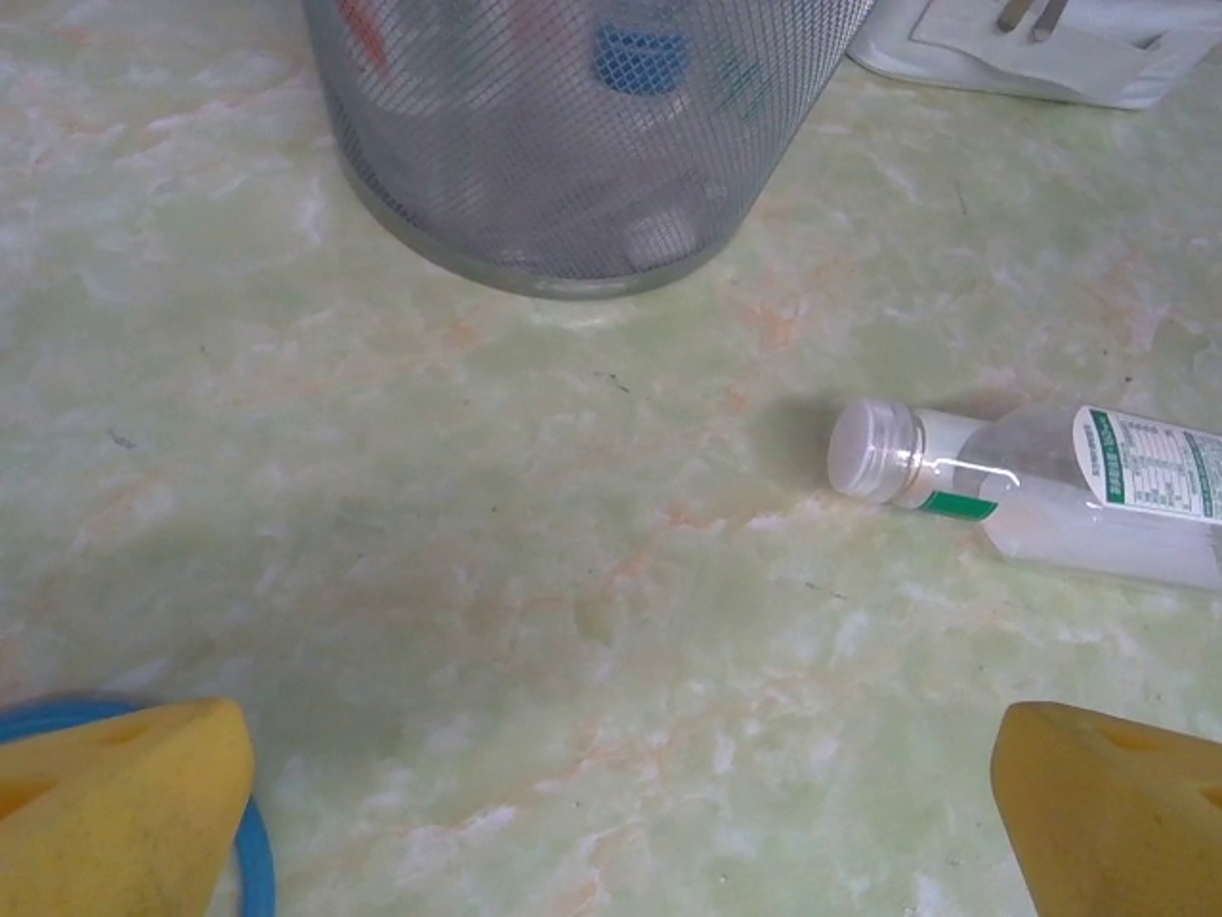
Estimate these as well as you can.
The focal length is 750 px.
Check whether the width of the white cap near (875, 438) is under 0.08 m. yes
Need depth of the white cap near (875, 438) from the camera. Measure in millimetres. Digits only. 283
